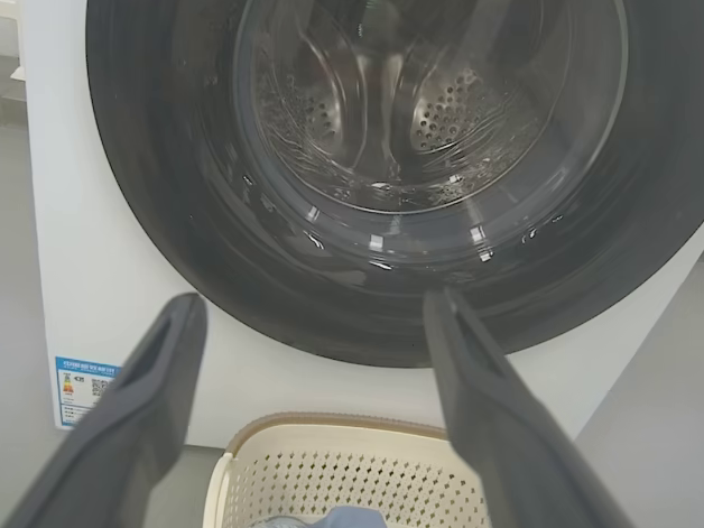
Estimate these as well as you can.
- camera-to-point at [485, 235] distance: 0.484 meters.
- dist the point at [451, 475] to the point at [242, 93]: 0.419 meters.
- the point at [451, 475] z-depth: 0.580 meters.
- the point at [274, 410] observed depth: 0.578 meters.
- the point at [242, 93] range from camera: 0.398 meters.
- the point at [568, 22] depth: 0.391 meters.
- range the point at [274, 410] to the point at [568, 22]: 0.439 meters.
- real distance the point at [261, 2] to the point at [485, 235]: 0.263 meters.
